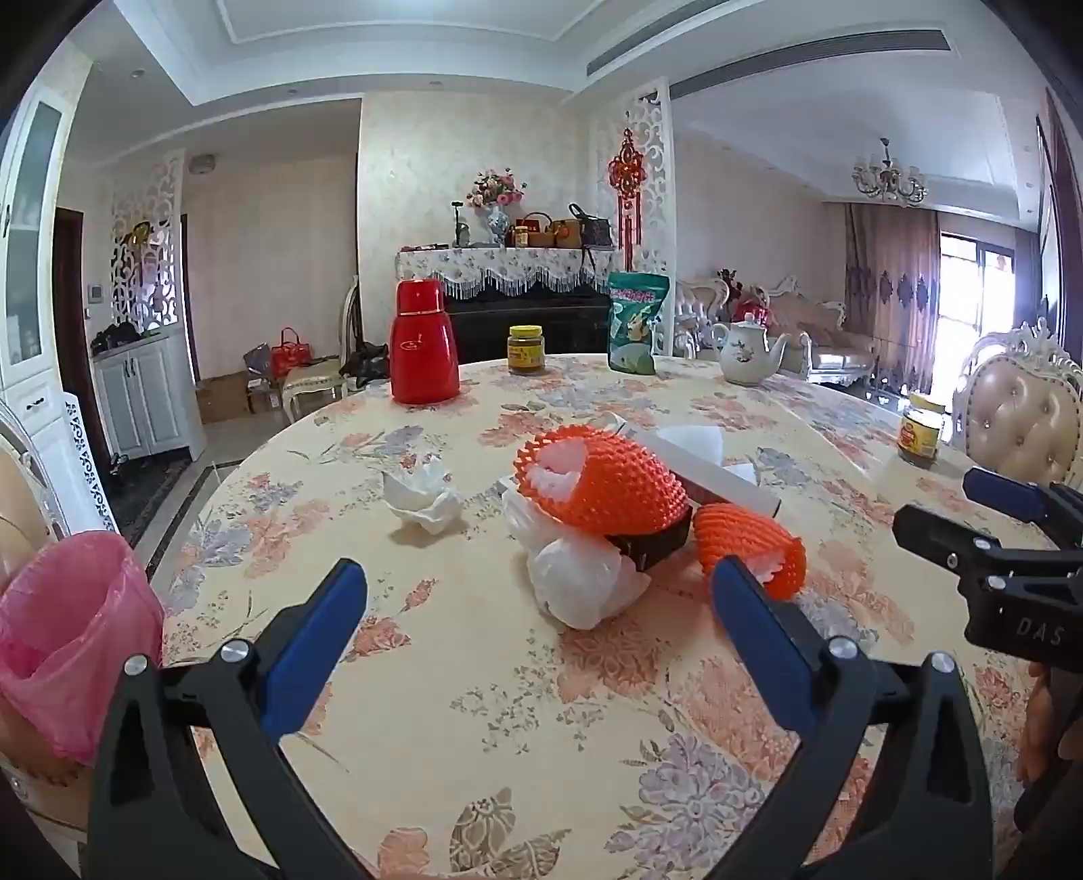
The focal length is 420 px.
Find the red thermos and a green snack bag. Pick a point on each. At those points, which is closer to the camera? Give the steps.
Red thermos: at (424, 342), depth ≈ 73.4 cm
Green snack bag: at (636, 321), depth ≈ 93.3 cm
Comparison: 73.4 < 93.3
Closer: red thermos
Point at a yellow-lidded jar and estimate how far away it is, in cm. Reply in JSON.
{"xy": [526, 348], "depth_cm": 94.1}
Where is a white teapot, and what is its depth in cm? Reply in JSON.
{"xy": [748, 353], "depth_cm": 85.6}
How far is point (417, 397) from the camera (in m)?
0.756
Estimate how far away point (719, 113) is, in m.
2.431
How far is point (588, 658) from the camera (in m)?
0.242
